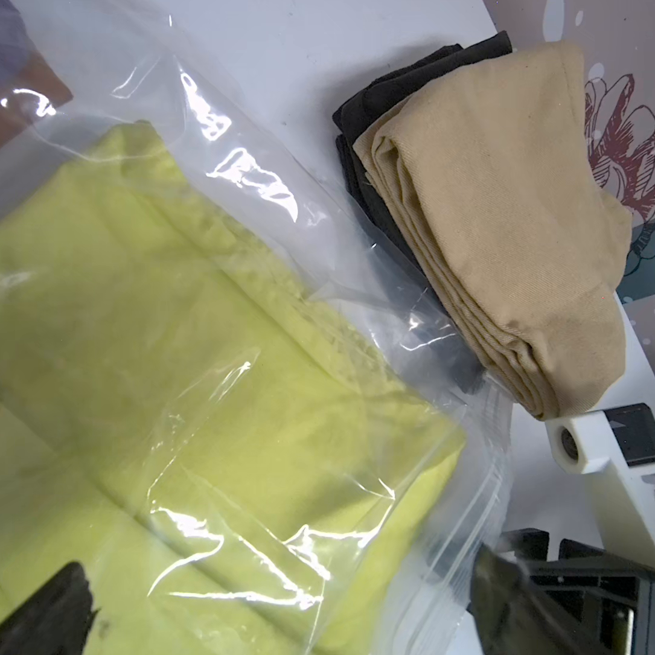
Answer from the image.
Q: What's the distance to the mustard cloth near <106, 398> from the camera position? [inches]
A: 6.8 inches
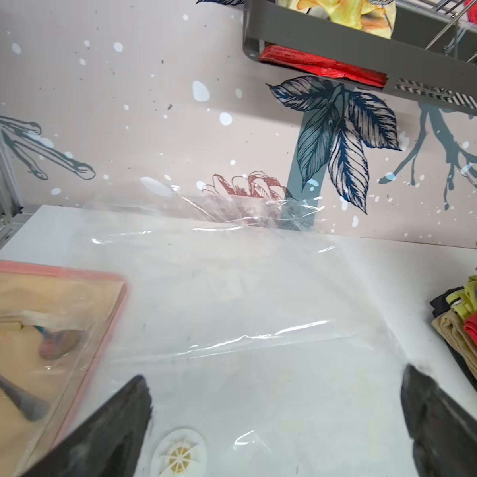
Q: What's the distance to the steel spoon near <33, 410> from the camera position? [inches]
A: 11.0 inches
